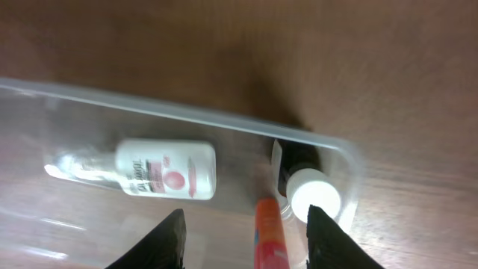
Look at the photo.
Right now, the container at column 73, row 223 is 30 cm from the gripper tips.
